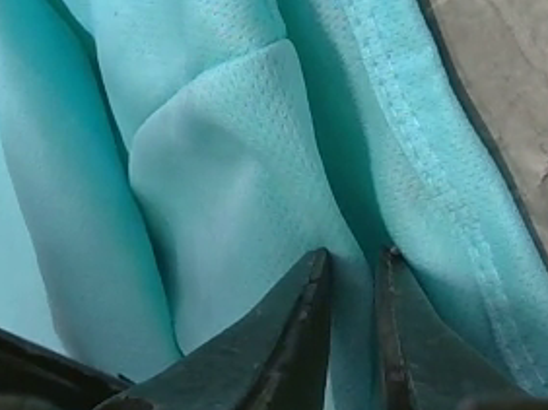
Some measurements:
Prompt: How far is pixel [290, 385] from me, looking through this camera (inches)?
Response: 3.8 inches

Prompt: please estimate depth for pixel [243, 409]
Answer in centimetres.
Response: 7.8 centimetres

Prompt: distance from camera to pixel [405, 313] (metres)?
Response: 0.108 metres

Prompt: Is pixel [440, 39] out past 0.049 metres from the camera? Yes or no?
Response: yes

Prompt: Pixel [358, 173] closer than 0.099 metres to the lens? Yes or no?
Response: no

